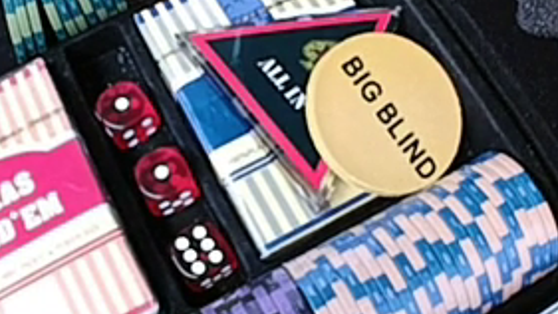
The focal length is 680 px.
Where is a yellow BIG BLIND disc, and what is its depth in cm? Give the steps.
Location: (380, 110)
Edges: (358, 37), (410, 191)
Apparent span = √((410 - 358)² + (191 - 37)²) = 163 px
Physical span ≈ 4.6 cm
Depth = focal length × physical span / apparent span = 680 × 4.6 / 163 = 19.2 cm
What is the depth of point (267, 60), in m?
0.191
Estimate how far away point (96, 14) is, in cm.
21.0
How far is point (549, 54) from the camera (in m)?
0.178
